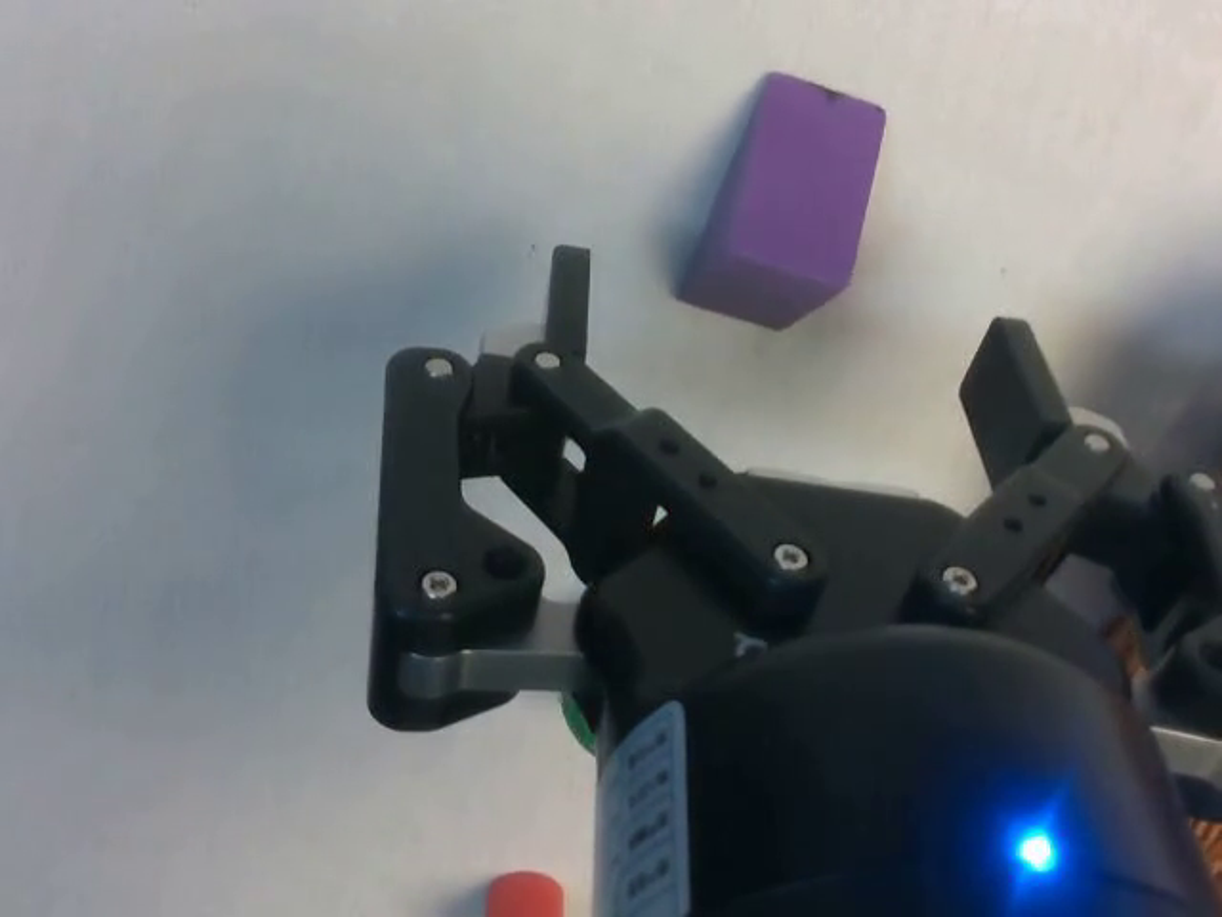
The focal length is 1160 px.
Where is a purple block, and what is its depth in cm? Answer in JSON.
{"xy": [774, 256], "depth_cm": 24.6}
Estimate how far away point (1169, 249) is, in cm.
27.8
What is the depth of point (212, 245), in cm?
27.7
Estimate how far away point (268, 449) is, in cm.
31.3
